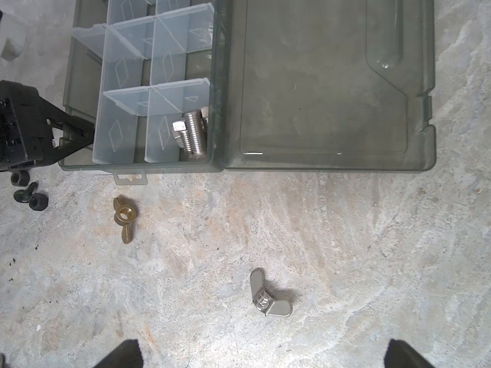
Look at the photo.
Prompt: Which direction in the image, down or up, should the silver hex bolts seen at (192,136) be moved toward the silver wing nut seen at (263,302)?
Response: Down.

Prompt: In terms of the image's left and right, which way does the organizer box seen at (147,166) go to reach the silver wing nut seen at (263,302)?
Response: Right.

Prompt: Which way — right or left — should the gripper move to line up with the silver hex bolts seen at (192,136)?
Response: Left.

Prompt: Looking from the silver wing nut seen at (263,302) in the image, is the organizer box seen at (147,166) up or down?
Response: Up.

